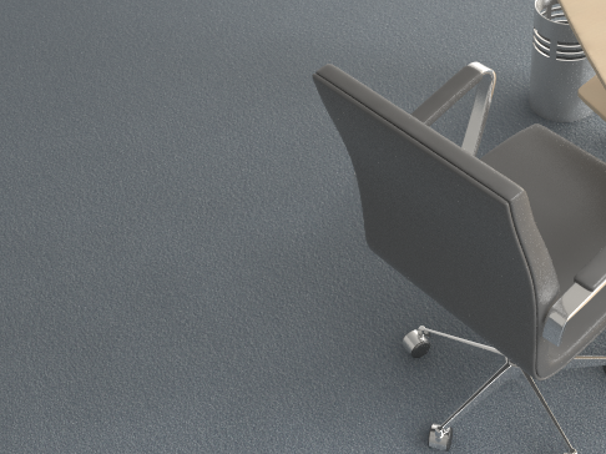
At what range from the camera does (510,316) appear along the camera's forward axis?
82.9 inches

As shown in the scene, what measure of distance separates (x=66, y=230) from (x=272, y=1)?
4.19ft

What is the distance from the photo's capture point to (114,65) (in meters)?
3.87

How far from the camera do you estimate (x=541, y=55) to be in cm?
331

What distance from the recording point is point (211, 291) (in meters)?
3.08

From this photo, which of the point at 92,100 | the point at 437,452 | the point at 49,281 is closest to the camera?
the point at 437,452

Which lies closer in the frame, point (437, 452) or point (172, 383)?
point (437, 452)

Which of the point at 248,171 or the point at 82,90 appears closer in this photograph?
the point at 248,171

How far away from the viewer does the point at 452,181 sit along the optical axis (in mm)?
1858

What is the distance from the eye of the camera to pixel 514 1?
3.92 m

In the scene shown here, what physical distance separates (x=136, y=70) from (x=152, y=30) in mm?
237

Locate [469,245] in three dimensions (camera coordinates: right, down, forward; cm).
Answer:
(31, 3, 205)

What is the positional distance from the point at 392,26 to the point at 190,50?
28.3 inches

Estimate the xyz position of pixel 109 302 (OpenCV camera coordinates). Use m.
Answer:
(-0.54, 0.21, 3.09)

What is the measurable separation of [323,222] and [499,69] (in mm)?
887

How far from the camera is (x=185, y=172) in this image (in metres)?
3.44

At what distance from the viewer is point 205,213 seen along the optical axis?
10.8ft

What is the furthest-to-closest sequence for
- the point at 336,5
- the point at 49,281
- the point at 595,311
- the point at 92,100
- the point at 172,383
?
the point at 336,5, the point at 92,100, the point at 49,281, the point at 172,383, the point at 595,311

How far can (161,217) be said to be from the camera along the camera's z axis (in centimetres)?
331

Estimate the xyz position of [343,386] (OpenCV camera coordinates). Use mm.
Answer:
(101, 400, 2820)

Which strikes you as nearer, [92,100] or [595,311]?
[595,311]

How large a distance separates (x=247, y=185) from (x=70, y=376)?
0.82 metres

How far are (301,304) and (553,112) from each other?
1.04 m
